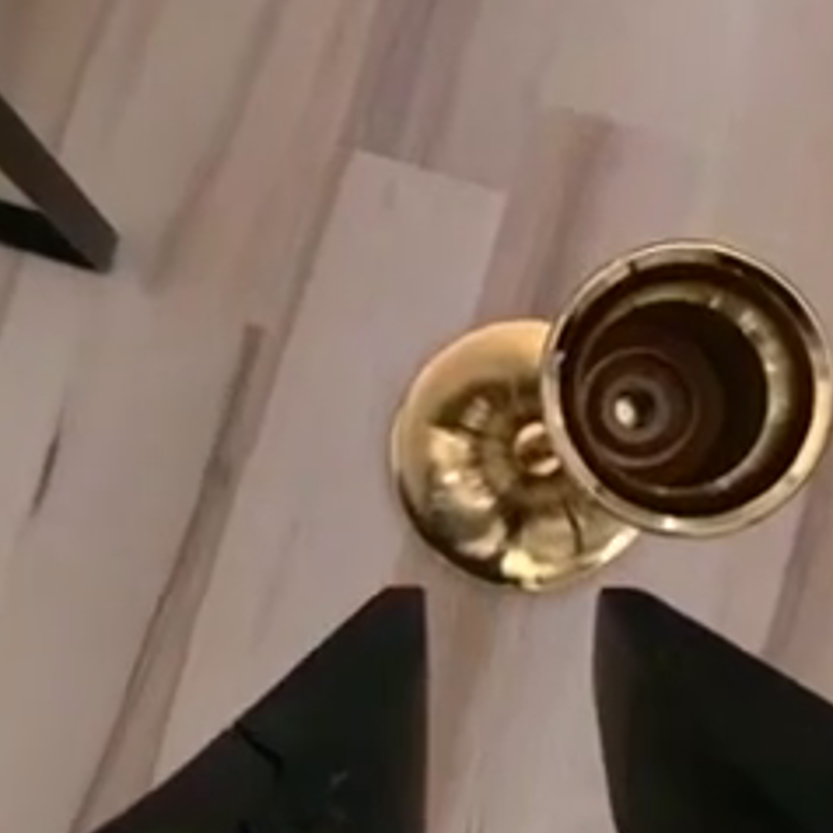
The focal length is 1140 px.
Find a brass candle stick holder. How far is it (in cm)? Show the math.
Position in the image: (603, 425)
Edge pixels: (563, 318), (669, 535)
Span in the image = √((669 - 563)² + (535 - 318)²) = 242 px
True span ≈ 2.7 cm
Distance = focal length · true span / span in the image = 1140 · 2.7 / 242 = 12.7 cm
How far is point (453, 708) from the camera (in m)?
0.281
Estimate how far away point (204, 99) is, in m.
0.290
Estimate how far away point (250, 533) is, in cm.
28.3
